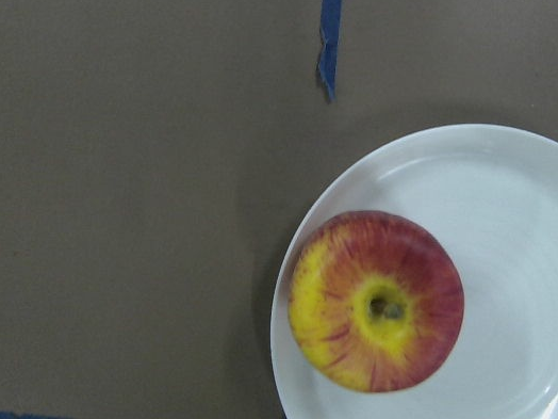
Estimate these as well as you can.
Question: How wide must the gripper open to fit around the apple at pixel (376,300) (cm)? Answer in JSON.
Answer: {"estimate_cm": 6.8}

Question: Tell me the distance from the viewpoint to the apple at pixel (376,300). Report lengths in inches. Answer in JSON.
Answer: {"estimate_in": 7.3}

